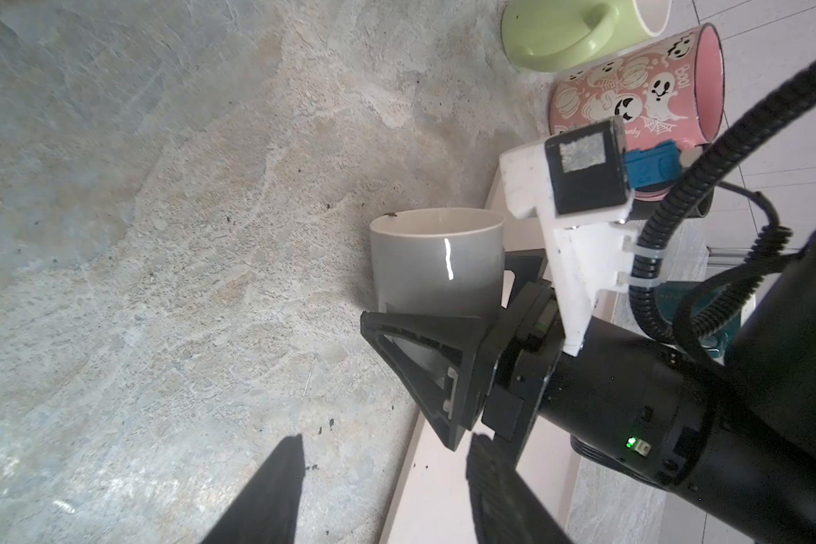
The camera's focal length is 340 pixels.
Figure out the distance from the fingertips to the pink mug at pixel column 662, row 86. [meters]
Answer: 0.341 meters, roughly.
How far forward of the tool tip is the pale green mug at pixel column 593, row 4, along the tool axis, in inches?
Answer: Close to 8.9 inches.
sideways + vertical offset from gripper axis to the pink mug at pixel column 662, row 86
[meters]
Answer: The sideways and vertical offset from the gripper's axis to the pink mug at pixel column 662, row 86 is 0.227 meters to the right and 0.077 meters up.
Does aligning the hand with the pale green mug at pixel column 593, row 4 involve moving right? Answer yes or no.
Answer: Yes.
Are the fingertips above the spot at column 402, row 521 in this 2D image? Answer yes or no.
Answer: Yes.
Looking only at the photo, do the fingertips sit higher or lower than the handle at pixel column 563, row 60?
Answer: The fingertips are lower in the photo.
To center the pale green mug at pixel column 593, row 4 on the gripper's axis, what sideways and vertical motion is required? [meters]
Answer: You'd move 0.148 meters to the right and 0.126 meters up.
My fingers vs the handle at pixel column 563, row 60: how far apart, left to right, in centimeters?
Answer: Probably 13.0 centimeters to the right.
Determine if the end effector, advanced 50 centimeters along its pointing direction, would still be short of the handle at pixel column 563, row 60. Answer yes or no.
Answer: No.
